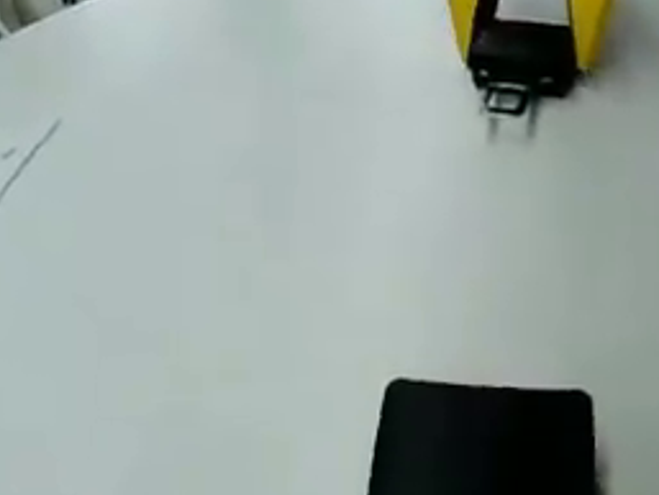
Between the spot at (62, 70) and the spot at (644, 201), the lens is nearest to the spot at (644, 201).
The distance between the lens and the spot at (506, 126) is 0.232 m.
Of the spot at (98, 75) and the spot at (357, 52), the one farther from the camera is the spot at (98, 75).
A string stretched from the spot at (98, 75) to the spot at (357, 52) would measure 0.236 m.
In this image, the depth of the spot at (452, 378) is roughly 0.151 m.
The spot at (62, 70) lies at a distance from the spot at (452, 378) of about 0.489 m.
